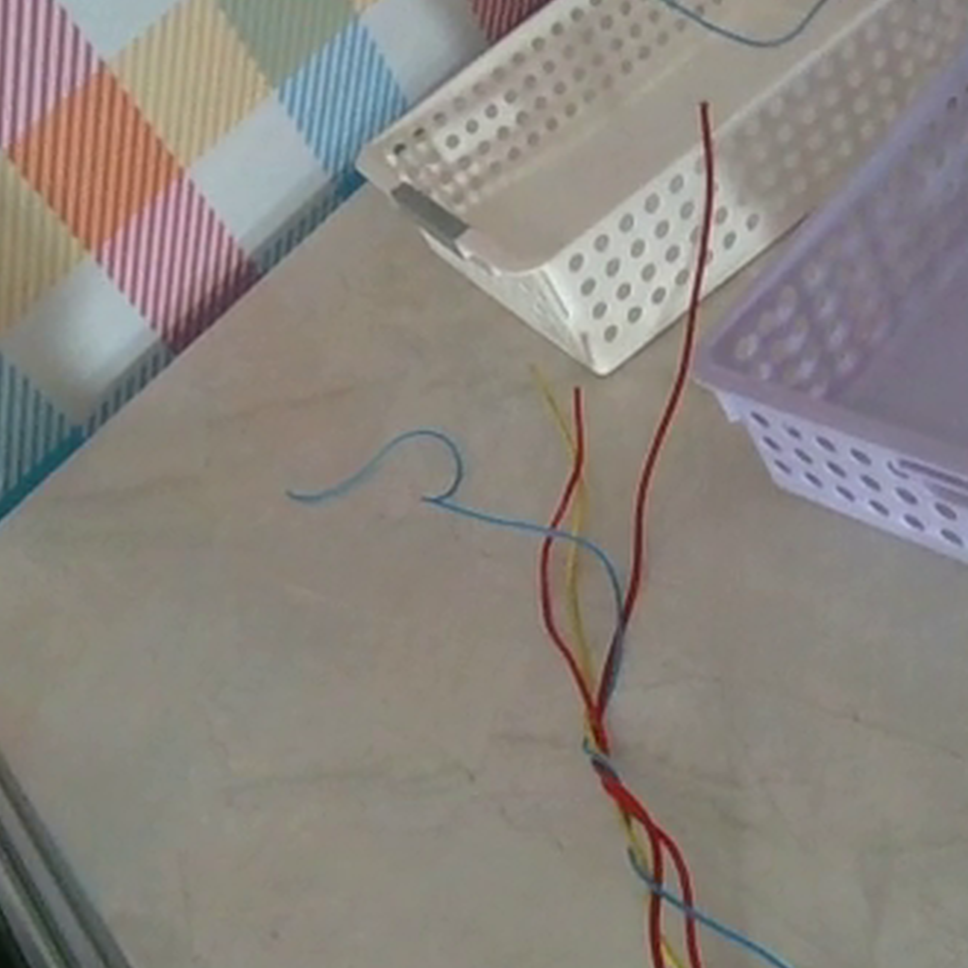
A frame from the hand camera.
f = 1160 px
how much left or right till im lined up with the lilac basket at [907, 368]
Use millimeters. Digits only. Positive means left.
-188

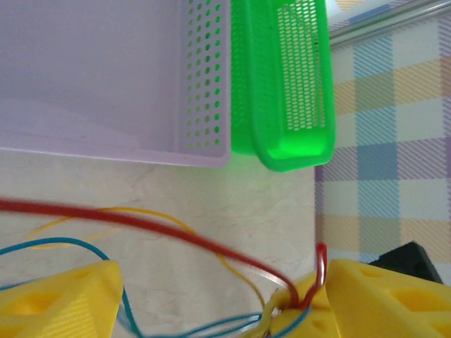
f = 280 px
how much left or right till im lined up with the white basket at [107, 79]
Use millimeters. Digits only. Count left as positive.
120

